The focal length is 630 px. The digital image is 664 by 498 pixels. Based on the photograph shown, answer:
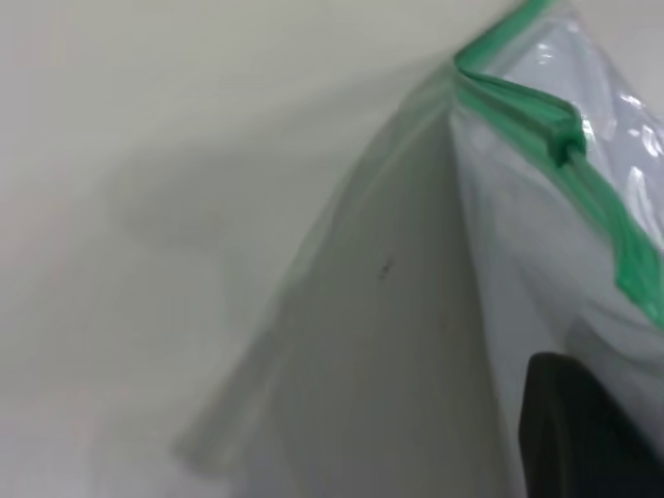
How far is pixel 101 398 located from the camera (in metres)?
0.174

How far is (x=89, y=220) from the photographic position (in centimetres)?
18.6

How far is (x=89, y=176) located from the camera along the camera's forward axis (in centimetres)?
19.1

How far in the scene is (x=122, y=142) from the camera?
20.0cm

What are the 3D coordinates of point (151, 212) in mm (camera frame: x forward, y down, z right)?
(196, -14, -58)

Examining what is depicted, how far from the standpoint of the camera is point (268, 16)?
0.249 m

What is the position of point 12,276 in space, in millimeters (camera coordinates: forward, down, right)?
(171, 5, -87)

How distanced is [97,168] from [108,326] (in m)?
0.048

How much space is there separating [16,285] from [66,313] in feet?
0.048

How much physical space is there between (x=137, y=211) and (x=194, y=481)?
0.081 metres

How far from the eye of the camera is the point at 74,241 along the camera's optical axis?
7.17 inches

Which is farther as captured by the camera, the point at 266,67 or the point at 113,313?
the point at 266,67

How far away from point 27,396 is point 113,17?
12.7cm

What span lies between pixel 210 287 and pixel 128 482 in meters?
0.060

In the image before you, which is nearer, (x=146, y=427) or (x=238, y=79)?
(x=146, y=427)

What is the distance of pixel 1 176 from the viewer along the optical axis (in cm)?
17.8

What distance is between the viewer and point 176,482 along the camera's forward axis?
175 mm

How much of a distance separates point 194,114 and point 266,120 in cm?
2.7

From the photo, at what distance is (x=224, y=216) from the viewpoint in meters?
0.209

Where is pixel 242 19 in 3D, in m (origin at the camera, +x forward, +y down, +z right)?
(0.242, -0.090, -0.037)
